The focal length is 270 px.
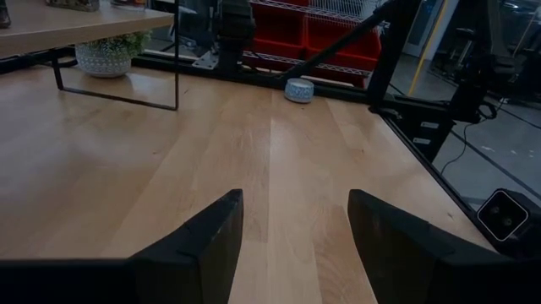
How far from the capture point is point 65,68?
53.4cm

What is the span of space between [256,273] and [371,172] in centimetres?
23.9

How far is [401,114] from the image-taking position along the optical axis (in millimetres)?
679

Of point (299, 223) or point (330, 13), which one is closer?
point (299, 223)

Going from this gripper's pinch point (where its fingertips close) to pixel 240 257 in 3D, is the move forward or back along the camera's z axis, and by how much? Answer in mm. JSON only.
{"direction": "forward", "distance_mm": 122}

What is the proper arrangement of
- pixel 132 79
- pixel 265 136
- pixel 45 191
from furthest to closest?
pixel 132 79 → pixel 265 136 → pixel 45 191

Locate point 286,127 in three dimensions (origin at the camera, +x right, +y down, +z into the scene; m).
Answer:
(0.024, -0.048, 0.476)

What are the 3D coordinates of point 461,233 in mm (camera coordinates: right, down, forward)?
(216, 89, 309)

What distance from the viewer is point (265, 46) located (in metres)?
1.729

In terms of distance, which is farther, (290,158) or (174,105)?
(174,105)

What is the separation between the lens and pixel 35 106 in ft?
1.275

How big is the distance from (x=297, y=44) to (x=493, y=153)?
234.9 cm

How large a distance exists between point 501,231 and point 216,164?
32.5 cm

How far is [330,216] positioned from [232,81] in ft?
1.472

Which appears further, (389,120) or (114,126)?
(389,120)

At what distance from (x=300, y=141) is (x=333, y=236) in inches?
7.66

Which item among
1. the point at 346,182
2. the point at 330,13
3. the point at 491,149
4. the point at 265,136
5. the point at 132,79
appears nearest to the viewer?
the point at 346,182

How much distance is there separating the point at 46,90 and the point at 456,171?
8.773 feet

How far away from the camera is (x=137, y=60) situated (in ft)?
2.025

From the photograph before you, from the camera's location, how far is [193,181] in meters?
0.308

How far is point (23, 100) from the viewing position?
0.400 meters

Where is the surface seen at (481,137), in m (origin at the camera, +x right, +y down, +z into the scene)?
(2.382, -0.203, 3.090)

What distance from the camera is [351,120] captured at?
22.04 inches

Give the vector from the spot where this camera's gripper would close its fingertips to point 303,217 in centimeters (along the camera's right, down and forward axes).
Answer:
(2.3, 4.7, 17.8)

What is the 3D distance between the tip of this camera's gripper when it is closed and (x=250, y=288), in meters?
0.133

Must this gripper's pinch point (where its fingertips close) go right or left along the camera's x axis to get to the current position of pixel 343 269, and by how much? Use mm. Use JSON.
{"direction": "right", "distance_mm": 52}

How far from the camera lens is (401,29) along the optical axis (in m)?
0.578
